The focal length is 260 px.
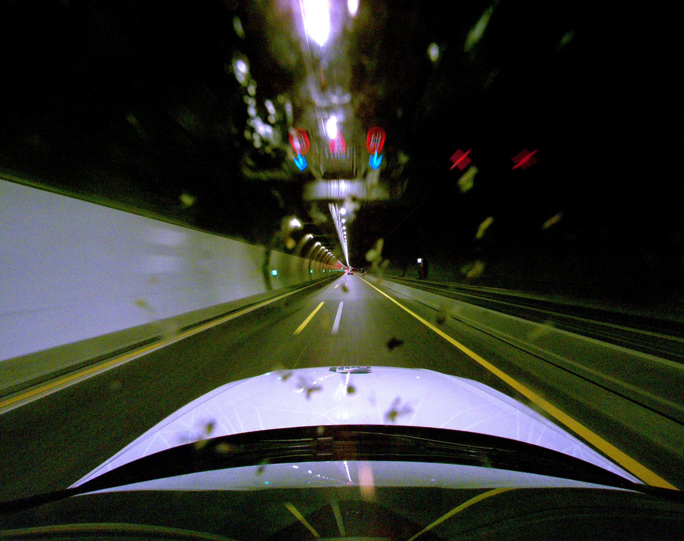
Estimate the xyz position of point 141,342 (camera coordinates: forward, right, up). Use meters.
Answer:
(5.40, -4.34, -1.54)

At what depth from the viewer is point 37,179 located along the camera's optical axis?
477 centimetres

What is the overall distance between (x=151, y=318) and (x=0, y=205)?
390cm

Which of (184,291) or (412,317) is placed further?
(184,291)

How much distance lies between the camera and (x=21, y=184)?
4534mm

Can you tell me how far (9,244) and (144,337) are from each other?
2697 millimetres

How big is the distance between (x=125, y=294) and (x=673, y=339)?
12711 millimetres

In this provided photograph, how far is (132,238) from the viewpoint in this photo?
706 centimetres

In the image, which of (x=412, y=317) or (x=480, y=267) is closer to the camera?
(x=412, y=317)

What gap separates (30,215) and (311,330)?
5884mm

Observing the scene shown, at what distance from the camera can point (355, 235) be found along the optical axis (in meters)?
48.1

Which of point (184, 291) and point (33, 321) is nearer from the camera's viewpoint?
point (33, 321)

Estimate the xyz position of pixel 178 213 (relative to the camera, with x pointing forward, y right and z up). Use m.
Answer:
(8.50, -5.58, 1.80)

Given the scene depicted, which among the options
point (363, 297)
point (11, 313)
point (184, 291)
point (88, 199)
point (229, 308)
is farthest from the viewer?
point (363, 297)

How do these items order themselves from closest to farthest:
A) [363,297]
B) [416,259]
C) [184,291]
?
[184,291], [363,297], [416,259]

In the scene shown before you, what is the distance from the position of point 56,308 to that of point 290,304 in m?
7.35

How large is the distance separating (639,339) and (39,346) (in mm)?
11658

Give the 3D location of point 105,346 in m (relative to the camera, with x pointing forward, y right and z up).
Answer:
(5.00, -4.71, -1.50)

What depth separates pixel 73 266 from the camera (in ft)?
18.3

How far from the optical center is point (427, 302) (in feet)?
34.7

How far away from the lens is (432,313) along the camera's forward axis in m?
8.79

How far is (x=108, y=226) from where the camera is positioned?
6290mm

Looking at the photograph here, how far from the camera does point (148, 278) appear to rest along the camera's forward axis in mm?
7599
